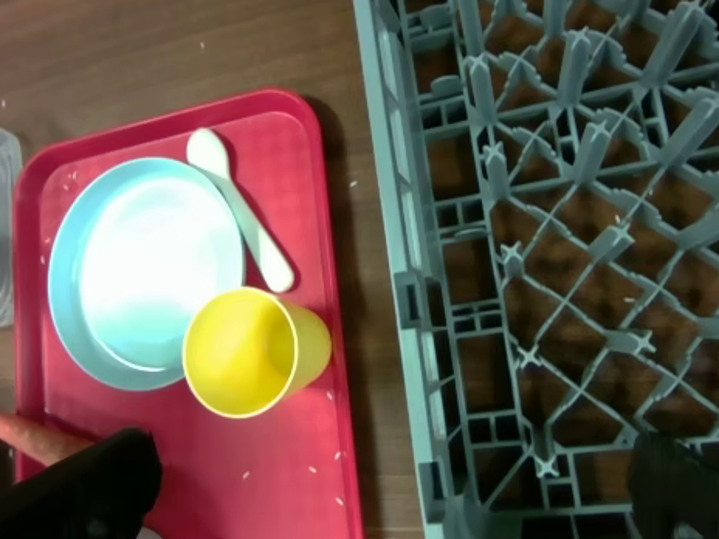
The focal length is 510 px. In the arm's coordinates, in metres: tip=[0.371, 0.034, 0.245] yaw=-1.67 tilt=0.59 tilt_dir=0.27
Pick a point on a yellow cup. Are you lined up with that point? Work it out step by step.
Yellow cup: pixel (256, 357)
Where the gripper would land: (478, 366)
Error right in the image ≈ -0.155 m
Error up in the image ≈ 0.004 m
Image right, in the arm's axes = (cos(yaw), sin(yaw)) = (cos(-1.67), sin(-1.67)) = (-0.099, -0.995)
Image up, in the arm's axes = (-sin(yaw), cos(yaw)) = (0.995, -0.099)
Move = error right × image right + error up × image up = -0.155 × (-0.099, -0.995) + 0.004 × (0.995, -0.099) = (0.019, 0.154) m
Target = tip + move = (0.371, 0.034) + (0.019, 0.154) = (0.390, 0.188) m
Distance to move = √(0.019² + 0.154²) = 0.155 m
Lined up (within 0.02 m)? 0.155 ≥ 0.02, so no
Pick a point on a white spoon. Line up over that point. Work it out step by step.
White spoon: pixel (206, 152)
Where the gripper would land: (478, 366)
Error right in the image ≈ -0.211 m
Error up in the image ≈ 0.163 m
Image right, in the arm's axes = (cos(yaw), sin(yaw)) = (cos(-1.67), sin(-1.67)) = (-0.099, -0.995)
Image up, in the arm's axes = (-sin(yaw), cos(yaw)) = (0.995, -0.099)
Move = error right × image right + error up × image up = -0.211 × (-0.099, -0.995) + 0.163 × (0.995, -0.099) = (0.183, 0.194) m
Target = tip + move = (0.371, 0.034) + (0.183, 0.194) = (0.554, 0.228) m
Distance to move = √(0.183² + 0.194²) = 0.267 m
Lined up before moving (within 0.02 m)? 0.267 ≥ 0.02, so no
